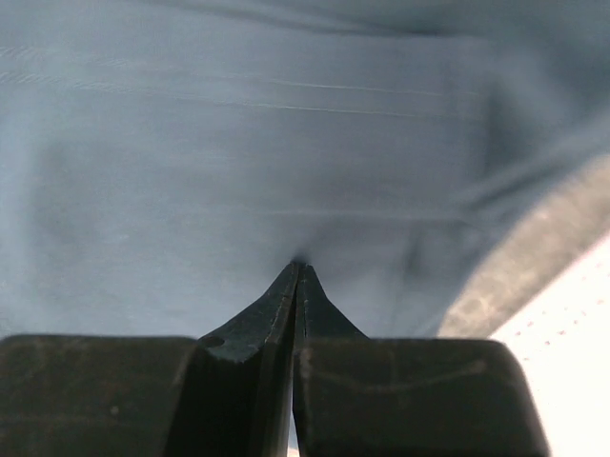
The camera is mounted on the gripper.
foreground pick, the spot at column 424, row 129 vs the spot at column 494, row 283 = the spot at column 424, row 129
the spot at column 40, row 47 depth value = 9.7 cm
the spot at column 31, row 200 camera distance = 12.3 cm
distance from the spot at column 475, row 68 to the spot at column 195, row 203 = 10.6 cm
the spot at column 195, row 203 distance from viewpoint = 13.4 cm
